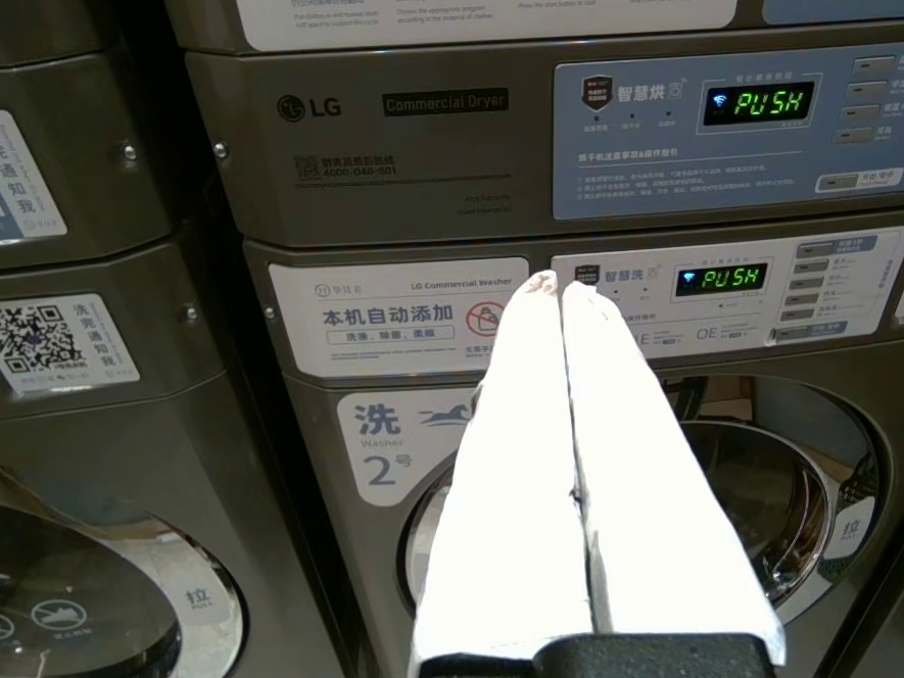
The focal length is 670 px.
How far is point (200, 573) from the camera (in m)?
0.696
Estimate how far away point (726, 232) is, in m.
0.480
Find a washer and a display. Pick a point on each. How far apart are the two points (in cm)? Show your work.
Washer: pixel (73, 546), depth: about 66.2 cm
Display: pixel (767, 102), depth: about 42.2 cm
Offset across the image: about 69.1 cm
Depth offset = 66.2 - 42.2 = 24.0 cm
Straight-line distance = sqrt(offset across the image^2 + depth offset^2) = sqrt(69.1^2 + 24.0^2) = 73.1 cm
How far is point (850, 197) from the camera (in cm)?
47.0
